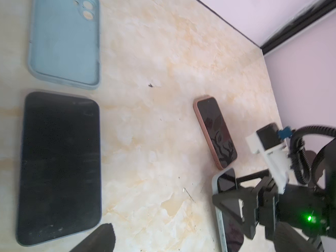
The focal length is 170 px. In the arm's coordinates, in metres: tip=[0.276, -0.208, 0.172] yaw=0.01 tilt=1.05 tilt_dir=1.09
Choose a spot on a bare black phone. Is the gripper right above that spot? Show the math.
Bare black phone: at (59, 168)
Spot straight below the gripper: (107, 224)
Offset right in the picture ≈ -0.061 m
Offset up in the picture ≈ 0.054 m
Picture right, in the arm's axes = (cos(yaw), sin(yaw)) = (cos(0.01), sin(0.01)) = (1.000, 0.010)
Picture up, in the arm's axes = (-sin(yaw), cos(yaw)) = (-0.010, 1.000)
Move = offset right × picture right + offset up × picture up = -0.061 × (1.000, 0.010) + 0.054 × (-0.010, 1.000) = (-0.062, 0.053) m
New position = tip + move = (0.276, -0.208) + (-0.062, 0.053) = (0.214, -0.155) m
Distance to move = √((-0.062)² + 0.053²) = 0.082 m
Lined up (within 0.02 m)? 0.082 ≥ 0.02, so no
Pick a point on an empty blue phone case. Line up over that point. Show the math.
Empty blue phone case: at (63, 38)
Spot straight below the gripper: (107, 224)
Offset right in the picture ≈ -0.097 m
Offset up in the picture ≈ 0.210 m
Picture right, in the arm's axes = (cos(yaw), sin(yaw)) = (cos(0.01), sin(0.01)) = (1.000, 0.010)
Picture up, in the arm's axes = (-sin(yaw), cos(yaw)) = (-0.010, 1.000)
Move = offset right × picture right + offset up × picture up = -0.097 × (1.000, 0.010) + 0.210 × (-0.010, 1.000) = (-0.099, 0.209) m
New position = tip + move = (0.276, -0.208) + (-0.099, 0.209) = (0.177, 0.001) m
Distance to move = √((-0.099)² + 0.209²) = 0.231 m
Already lined up (within 0.02 m)? 0.231 ≥ 0.02, so no
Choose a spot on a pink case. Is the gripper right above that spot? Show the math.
Pink case: at (215, 131)
Spot straight below the gripper: (107, 224)
Offset right in the picture ≈ 0.188 m
Offset up in the picture ≈ 0.165 m
Picture right, in the arm's axes = (cos(yaw), sin(yaw)) = (cos(0.01), sin(0.01)) = (1.000, 0.010)
Picture up, in the arm's axes = (-sin(yaw), cos(yaw)) = (-0.010, 1.000)
Move = offset right × picture right + offset up × picture up = 0.188 × (1.000, 0.010) + 0.165 × (-0.010, 1.000) = (0.186, 0.167) m
New position = tip + move = (0.276, -0.208) + (0.186, 0.167) = (0.462, -0.041) m
Distance to move = √(0.186² + 0.167²) = 0.250 m
Lined up (within 0.02 m)? 0.250 ≥ 0.02, so no
